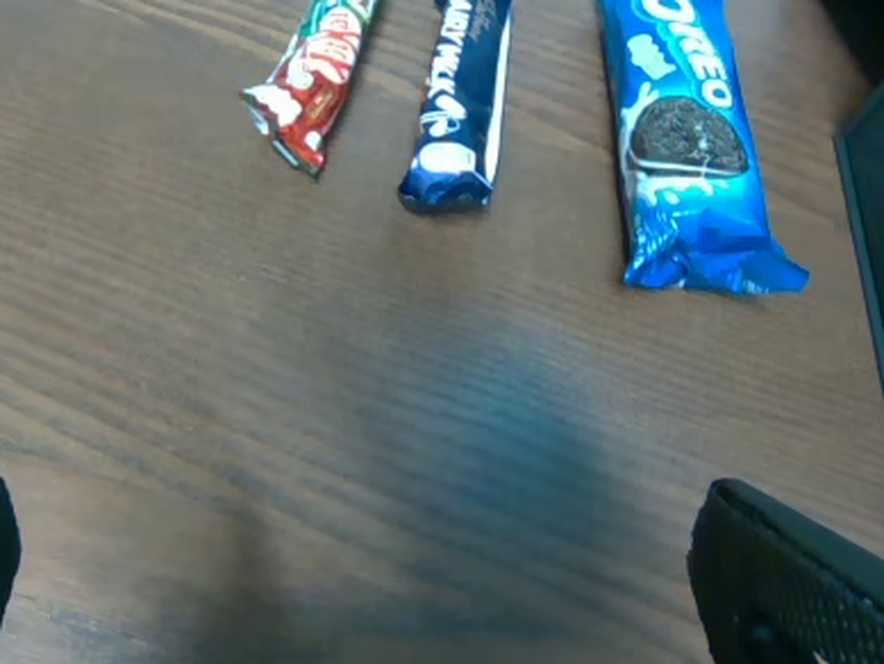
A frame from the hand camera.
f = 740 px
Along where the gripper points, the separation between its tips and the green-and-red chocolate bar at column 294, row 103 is 0.191 m.
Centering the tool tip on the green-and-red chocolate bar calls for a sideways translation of 0.019 m to the left.
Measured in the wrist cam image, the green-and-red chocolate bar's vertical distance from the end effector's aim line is 0.005 m up.
